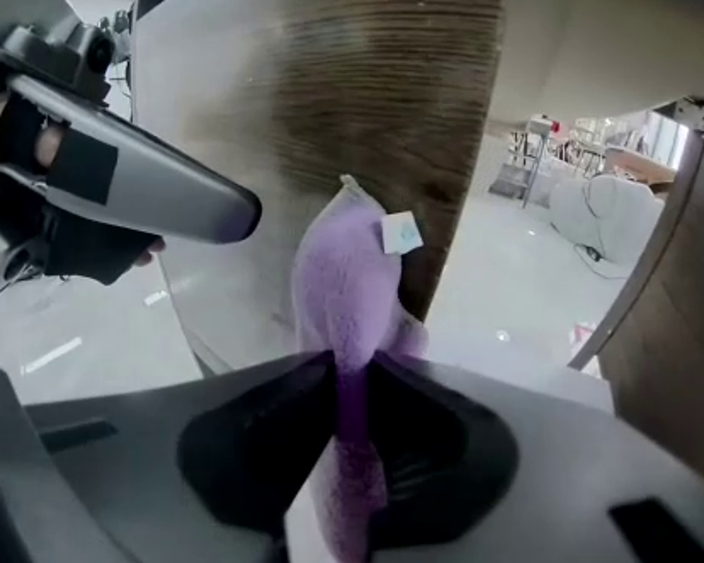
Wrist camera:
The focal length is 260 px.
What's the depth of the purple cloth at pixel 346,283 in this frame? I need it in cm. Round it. 11cm
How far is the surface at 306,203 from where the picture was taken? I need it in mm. 130mm
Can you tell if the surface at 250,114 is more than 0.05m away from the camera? yes
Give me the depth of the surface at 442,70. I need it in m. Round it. 0.08m
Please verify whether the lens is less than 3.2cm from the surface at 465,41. no
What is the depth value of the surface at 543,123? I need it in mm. 1599mm
